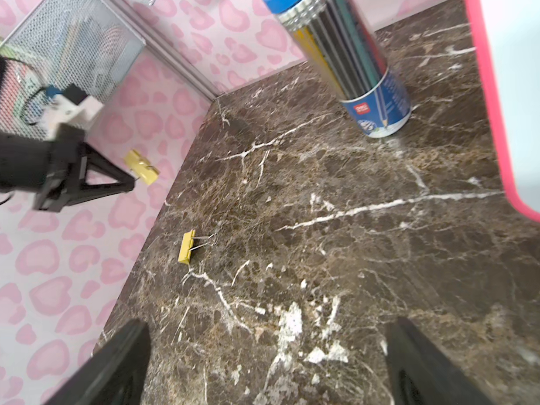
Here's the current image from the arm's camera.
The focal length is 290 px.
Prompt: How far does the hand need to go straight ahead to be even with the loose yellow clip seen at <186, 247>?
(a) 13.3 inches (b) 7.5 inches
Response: a

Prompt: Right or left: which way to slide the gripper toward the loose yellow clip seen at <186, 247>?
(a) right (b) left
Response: b

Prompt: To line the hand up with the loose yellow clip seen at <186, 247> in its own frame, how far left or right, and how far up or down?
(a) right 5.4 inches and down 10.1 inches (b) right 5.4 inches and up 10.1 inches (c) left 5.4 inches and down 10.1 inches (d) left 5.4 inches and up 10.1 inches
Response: c

